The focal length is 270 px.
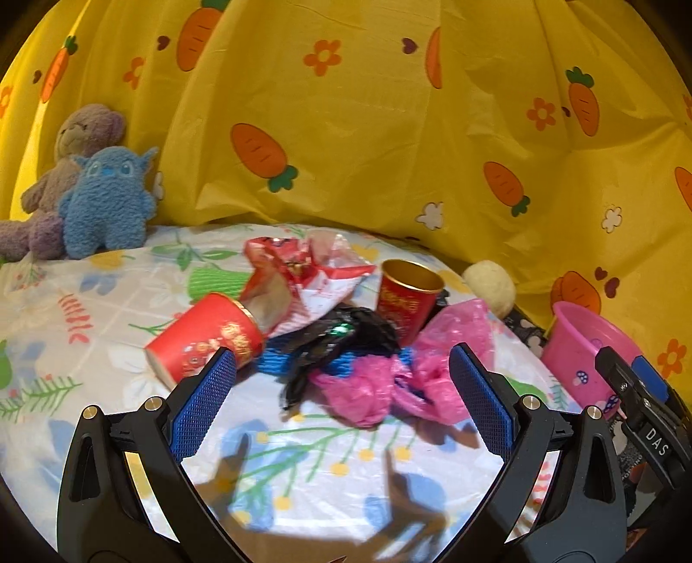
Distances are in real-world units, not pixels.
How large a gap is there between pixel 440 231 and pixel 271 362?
0.425m

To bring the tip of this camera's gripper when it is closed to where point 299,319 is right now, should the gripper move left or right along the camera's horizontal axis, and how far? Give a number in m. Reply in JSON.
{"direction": "left", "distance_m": 0.037}

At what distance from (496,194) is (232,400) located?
2.191ft

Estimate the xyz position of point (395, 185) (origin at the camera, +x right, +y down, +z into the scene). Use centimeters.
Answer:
(9.5, -16.3, 45.1)

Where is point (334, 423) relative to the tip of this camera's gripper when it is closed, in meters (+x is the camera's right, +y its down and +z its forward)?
(-0.006, 0.084, 0.058)

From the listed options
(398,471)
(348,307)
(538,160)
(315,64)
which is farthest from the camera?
(538,160)

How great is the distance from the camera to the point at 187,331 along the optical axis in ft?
0.557

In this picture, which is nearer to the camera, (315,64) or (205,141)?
(205,141)

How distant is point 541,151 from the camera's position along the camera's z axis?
18.26 inches

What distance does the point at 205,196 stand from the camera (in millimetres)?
406

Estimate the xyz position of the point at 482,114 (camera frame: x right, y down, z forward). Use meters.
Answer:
(0.321, -0.370, 0.459)

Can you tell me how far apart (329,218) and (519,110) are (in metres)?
0.526

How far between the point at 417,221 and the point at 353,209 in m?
0.127

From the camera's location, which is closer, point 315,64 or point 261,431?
point 261,431

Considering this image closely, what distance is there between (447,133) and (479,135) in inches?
5.06

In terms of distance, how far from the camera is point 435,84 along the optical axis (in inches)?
13.24

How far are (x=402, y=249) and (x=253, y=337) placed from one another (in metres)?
0.395

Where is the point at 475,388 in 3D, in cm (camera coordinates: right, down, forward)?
(5.0, 4.2, 8.3)

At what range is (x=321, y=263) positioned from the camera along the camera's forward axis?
0.920ft

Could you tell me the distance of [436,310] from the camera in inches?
11.33

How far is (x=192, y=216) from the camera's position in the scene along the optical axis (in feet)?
1.349

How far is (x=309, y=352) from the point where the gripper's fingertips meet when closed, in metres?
0.063

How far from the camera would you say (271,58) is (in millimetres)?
362

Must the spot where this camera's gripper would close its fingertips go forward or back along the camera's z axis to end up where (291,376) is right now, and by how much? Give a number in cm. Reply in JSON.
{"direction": "forward", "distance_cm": 4.9}

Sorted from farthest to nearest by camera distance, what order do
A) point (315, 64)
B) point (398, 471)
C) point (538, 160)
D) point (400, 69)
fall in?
point (538, 160)
point (315, 64)
point (400, 69)
point (398, 471)

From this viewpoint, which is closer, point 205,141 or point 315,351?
point 315,351

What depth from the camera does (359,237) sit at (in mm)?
528
